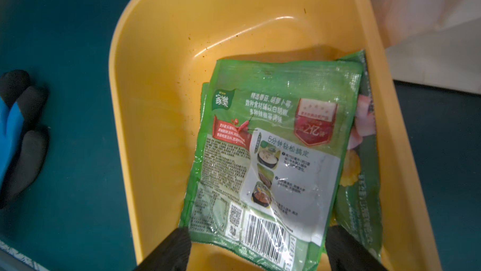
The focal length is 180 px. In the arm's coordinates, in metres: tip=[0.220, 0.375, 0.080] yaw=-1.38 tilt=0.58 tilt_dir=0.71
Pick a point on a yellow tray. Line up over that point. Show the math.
Yellow tray: pixel (154, 70)
Where the gripper would land: (269, 219)
Error right in the picture ≈ -0.102 m
Error up in the picture ≈ 0.109 m
Picture right, in the arm's axes = (cos(yaw), sin(yaw)) = (cos(-1.38), sin(-1.38)) = (0.190, -0.982)
Picture up, in the arm's axes = (-sin(yaw), cos(yaw)) = (0.982, 0.190)
Move = error right × picture right + error up × picture up = -0.102 × (0.190, -0.982) + 0.109 × (0.982, 0.190) = (0.088, 0.121) m
New position = tip + move = (0.220, 0.375) + (0.088, 0.121) = (0.308, 0.496) m
Distance to move = √(0.088² + 0.121²) = 0.150 m
Already lined up (within 0.02 m)? 0.150 ≥ 0.02, so no
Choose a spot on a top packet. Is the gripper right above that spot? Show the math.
Top packet: pixel (275, 164)
Where the gripper would land: (269, 219)
Error right in the picture ≈ 0.005 m
Error up in the picture ≈ 0.037 m
Picture right, in the arm's axes = (cos(yaw), sin(yaw)) = (cos(-1.38), sin(-1.38)) = (0.190, -0.982)
Picture up, in the arm's axes = (-sin(yaw), cos(yaw)) = (0.982, 0.190)
Move = error right × picture right + error up × picture up = 0.005 × (0.190, -0.982) + 0.037 × (0.982, 0.190) = (0.037, 0.002) m
New position = tip + move = (0.220, 0.375) + (0.037, 0.002) = (0.257, 0.377) m
Distance to move = √(0.037² + 0.002²) = 0.037 m
Lined up (within 0.02 m)? 0.037 ≥ 0.02, so no
